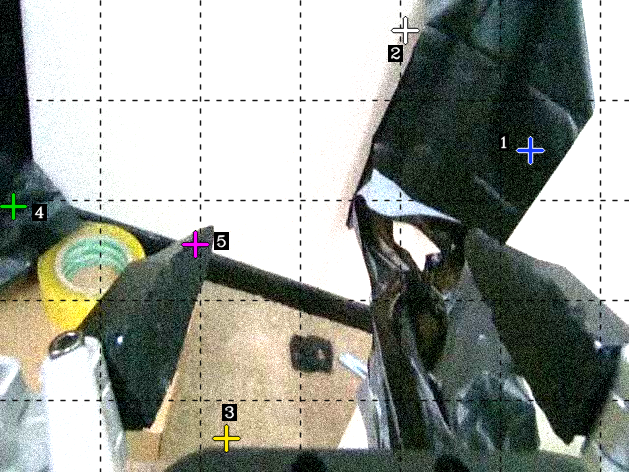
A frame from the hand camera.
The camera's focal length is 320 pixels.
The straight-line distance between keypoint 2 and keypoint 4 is 59.2 cm.
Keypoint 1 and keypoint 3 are 54.3 cm apart.
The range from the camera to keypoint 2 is 44.5 cm.
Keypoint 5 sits 11.0 cm from the camera.
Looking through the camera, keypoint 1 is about 46.5 cm away.
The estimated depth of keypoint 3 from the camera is 45.7 cm.
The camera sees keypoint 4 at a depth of 45.2 cm.
